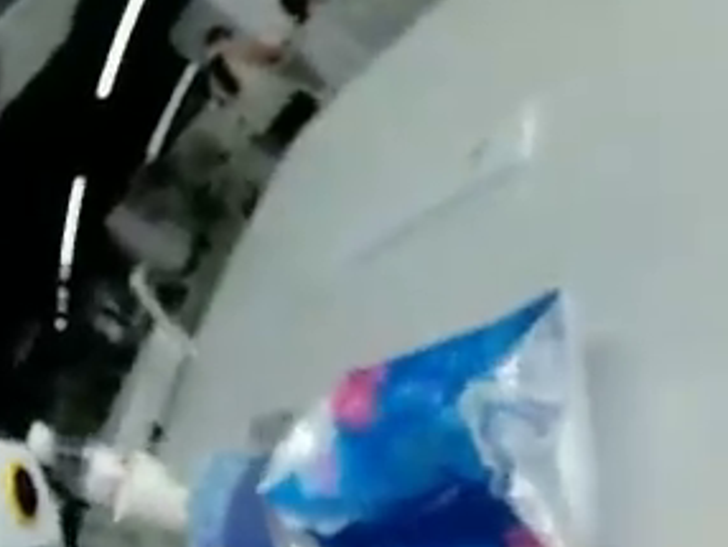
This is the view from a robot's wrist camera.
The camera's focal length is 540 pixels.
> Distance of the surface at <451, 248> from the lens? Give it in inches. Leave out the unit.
11.2
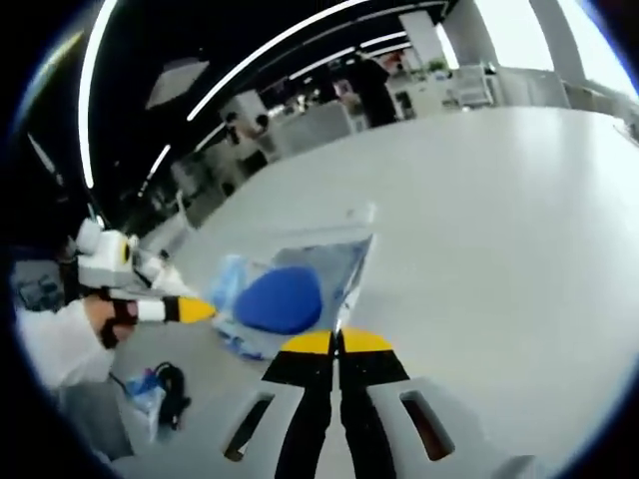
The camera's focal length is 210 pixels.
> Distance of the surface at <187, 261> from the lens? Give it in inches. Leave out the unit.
20.8
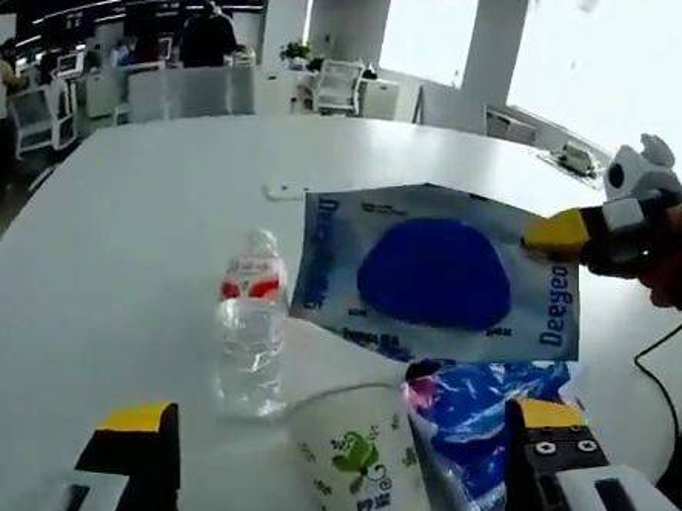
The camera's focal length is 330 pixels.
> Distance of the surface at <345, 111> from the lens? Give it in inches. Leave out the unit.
126.6
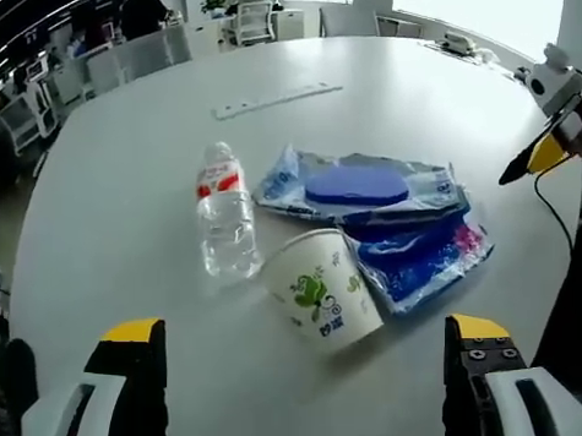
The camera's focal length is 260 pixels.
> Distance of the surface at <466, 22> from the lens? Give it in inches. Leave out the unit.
56.1
